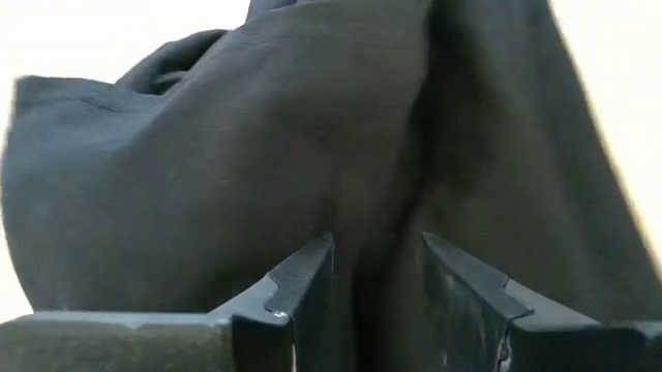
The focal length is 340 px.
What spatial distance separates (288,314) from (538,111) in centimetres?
16.4

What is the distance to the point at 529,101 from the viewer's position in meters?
0.164

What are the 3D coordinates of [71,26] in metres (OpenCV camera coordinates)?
(-0.253, -0.158, 0.320)

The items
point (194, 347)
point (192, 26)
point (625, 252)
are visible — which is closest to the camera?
point (194, 347)

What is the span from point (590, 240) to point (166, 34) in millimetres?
321

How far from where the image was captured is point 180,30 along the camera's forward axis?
27.1 cm

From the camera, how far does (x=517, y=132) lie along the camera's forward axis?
159mm

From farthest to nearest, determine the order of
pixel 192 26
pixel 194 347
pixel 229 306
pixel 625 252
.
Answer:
pixel 192 26
pixel 625 252
pixel 229 306
pixel 194 347

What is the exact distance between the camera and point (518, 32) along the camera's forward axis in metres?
0.175

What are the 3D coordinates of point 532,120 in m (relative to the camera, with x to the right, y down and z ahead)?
(0.097, -0.034, 0.162)

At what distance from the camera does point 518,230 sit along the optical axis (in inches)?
5.98

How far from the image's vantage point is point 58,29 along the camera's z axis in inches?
12.77

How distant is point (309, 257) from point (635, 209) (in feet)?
0.496

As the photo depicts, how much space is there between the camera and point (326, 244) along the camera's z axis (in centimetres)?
9.4

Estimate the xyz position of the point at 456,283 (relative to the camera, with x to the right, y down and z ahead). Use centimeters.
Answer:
(2.7, 2.1, 7.4)

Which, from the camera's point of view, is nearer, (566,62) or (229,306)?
(229,306)

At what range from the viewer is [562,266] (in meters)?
0.145

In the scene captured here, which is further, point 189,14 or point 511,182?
point 189,14

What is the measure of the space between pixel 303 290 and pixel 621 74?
19.1cm

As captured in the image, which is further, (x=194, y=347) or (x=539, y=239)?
(x=539, y=239)

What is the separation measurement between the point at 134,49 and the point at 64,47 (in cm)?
9.1

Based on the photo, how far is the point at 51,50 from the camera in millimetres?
317
